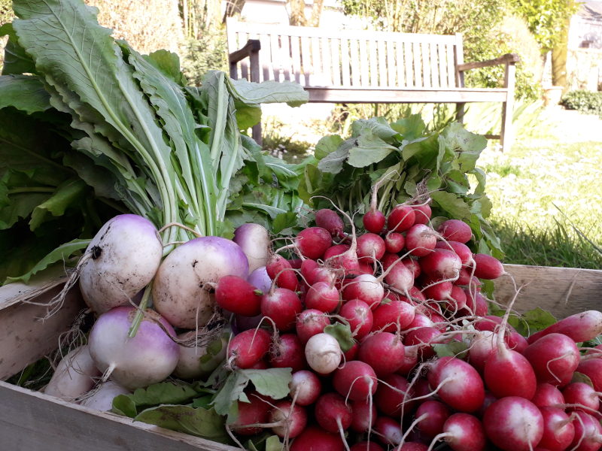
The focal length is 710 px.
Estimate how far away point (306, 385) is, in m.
1.296
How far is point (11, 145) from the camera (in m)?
1.618
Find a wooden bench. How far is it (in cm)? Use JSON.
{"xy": [366, 68], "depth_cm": 380.3}
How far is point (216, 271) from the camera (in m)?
1.426
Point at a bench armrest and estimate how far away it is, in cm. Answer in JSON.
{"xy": [490, 62], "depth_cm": 386.2}
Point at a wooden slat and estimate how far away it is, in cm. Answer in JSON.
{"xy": [345, 63], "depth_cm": 374.8}
